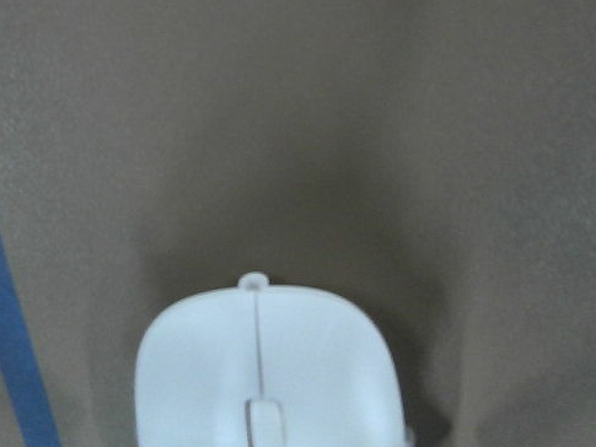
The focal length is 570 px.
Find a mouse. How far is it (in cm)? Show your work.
Pixel: (259, 371)
Edge pixels: (135, 367), (393, 367)
Size in the image = 393 − 135 = 258 px
Physical size ≈ 5.6 cm
Depth = focal length × physical size / size in the image = 570 × 5.6 / 258 = 12.4 cm
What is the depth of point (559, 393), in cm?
14.4
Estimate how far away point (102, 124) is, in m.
0.12
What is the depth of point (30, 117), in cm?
11.9
